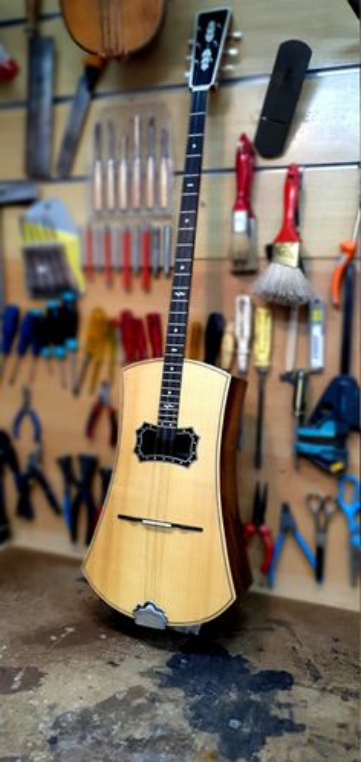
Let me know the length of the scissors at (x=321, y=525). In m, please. 0.16 meters
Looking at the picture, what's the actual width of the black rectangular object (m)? 0.05 meters
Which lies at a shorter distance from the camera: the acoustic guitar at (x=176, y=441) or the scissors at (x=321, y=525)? the acoustic guitar
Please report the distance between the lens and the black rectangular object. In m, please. 1.41 meters
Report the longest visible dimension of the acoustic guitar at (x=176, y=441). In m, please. 0.96 meters
